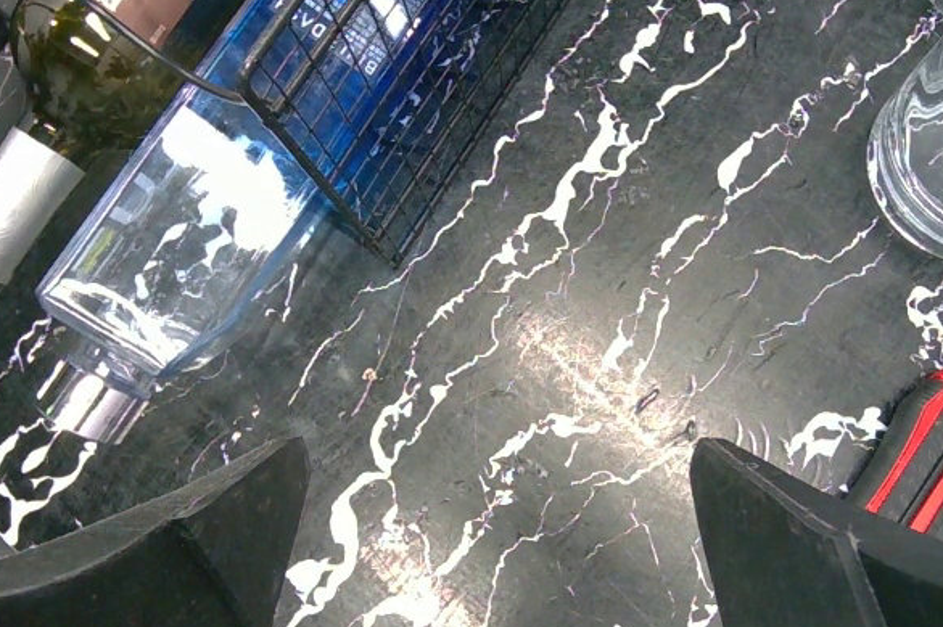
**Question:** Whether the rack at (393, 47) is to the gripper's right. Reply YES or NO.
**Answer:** NO

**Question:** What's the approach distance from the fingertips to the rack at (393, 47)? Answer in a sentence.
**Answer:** Projected onto the approach axis, the distance from the fingertips to the rack at (393, 47) comes to 7.0 inches.

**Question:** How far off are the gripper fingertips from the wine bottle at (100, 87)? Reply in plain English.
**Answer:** Straight-line range from the fingertips to the wine bottle at (100, 87): 9.6 inches.

